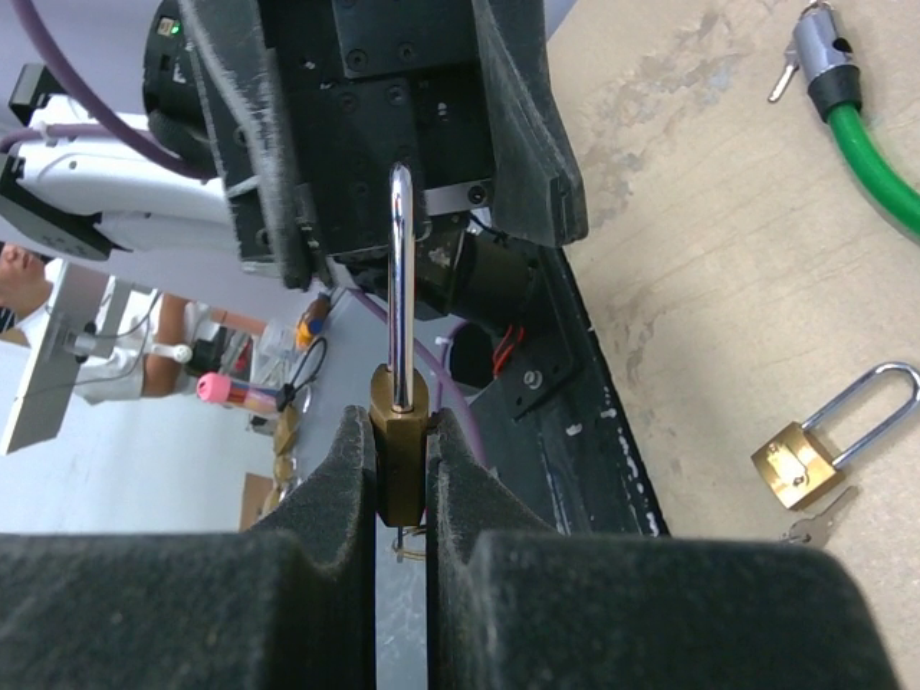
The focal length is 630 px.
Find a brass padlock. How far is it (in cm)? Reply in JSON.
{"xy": [799, 467], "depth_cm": 26.4}
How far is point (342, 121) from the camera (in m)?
0.19
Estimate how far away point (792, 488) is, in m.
0.27
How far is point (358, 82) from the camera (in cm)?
18.4
